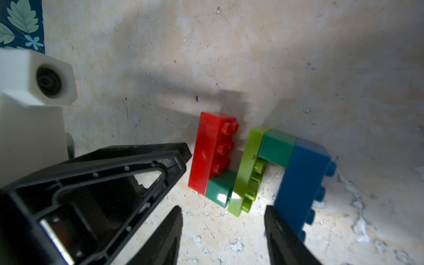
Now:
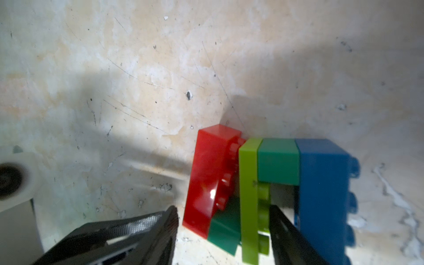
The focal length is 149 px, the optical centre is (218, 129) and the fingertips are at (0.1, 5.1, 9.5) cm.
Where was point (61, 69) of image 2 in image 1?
[106, 75]
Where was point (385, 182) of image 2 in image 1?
[339, 171]
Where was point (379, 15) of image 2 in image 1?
[333, 44]
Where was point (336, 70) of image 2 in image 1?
[304, 83]
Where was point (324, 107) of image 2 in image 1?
[294, 111]
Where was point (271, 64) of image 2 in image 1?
[257, 77]
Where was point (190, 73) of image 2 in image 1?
[199, 82]
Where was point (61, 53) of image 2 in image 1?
[107, 63]
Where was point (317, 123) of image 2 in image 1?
[289, 123]
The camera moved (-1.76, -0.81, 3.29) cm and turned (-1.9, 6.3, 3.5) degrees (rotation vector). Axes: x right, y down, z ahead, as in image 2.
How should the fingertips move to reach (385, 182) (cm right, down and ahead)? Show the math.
Match in image 1: (339, 171)
Lens distortion: small
With the camera's turn undone = (339, 171) rotated by (1.9, -6.3, -3.5) degrees = (315, 156)
Parallax in x = 315 - 385 = -70 px
Pixels from centre = 315 - 218 = 97 px
Depth = (focal length · move right - pixels from centre · move ahead) / parallax = (149 · (-1.76) - 97 · 3.29) / (-70) = (-262.24 - 319.13) / (-70) = -581.37 / (-70) = 8.3 cm
Right of the camera ≈ 9.3 cm
Down from the camera ≈ 2.8 cm
Offset = (right, down, depth) - fingertips = (9.3, 2.8, 8.3) - (0.1, 5.1, 9.5) = (9.2, -2.3, -1.2) cm
Between the fingers? no
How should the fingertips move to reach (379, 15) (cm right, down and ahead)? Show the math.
Match in image 1: (333, 44)
Lens distortion: small
With the camera's turn undone = (333, 44) rotated by (1.9, -6.3, -3.5) degrees = (306, 38)
Parallax in x = 306 - 379 = -73 px
Pixels from centre = 306 - 218 = 88 px
Depth = (focal length · move right - pixels from centre · move ahead) / parallax = (149 · (-1.76) - 88 · 3.29) / (-73) = (-262.24 - 289.52) / (-73) = -551.76 / (-73) = 7.6 cm
Right of the camera ≈ 8.2 cm
Down from the camera ≈ -5.4 cm
Offset = (right, down, depth) - fingertips = (8.2, -5.4, 7.6) - (0.1, 5.1, 9.5) = (8.1, -10.5, -1.9) cm
Between the fingers? no
